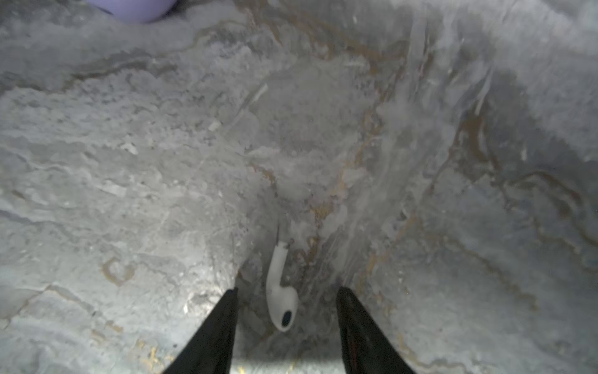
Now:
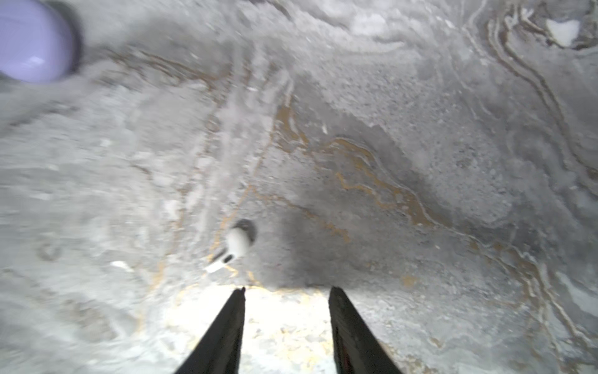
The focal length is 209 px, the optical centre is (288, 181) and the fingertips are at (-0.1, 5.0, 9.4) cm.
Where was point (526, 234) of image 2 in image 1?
out of view
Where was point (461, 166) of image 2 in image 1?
out of view
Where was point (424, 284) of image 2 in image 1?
out of view
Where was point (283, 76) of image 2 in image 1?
[477, 71]
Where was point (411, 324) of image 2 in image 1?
out of view
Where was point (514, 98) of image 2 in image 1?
out of view
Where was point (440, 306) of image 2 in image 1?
out of view
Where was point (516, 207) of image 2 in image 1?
out of view
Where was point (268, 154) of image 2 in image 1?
[442, 178]
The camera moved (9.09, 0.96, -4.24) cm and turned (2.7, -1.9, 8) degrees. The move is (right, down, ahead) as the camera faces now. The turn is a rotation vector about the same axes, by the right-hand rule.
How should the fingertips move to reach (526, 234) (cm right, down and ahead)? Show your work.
In image 1: out of view, so can't triangulate
Estimated depth ≈ 13.4 cm
Right of the camera ≈ 15.3 cm
Down from the camera ≈ 3.2 cm
From the fingertips = (right, down, depth) − fingertips = (15.3, 3.2, 13.4) − (-0.1, 5.0, 9.4) = (15.4, -1.8, 4.0) cm
Between the fingers? no
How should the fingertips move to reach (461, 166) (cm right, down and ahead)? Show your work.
In image 1: out of view, so can't triangulate
Estimated depth ≈ 13.7 cm
Right of the camera = (x − centre x) × depth ÷ focal length = (461 − 288) × 13.7 ÷ 209 = 11.3 cm
Down from the camera = (y − centre y) × depth ÷ focal length = (166 − 181) × 13.7 ÷ 209 = -1.0 cm
From the fingertips = (right, down, depth) − fingertips = (11.3, -1.0, 13.7) − (-0.1, 5.0, 9.4) = (11.4, -6.0, 4.3) cm
Between the fingers? no
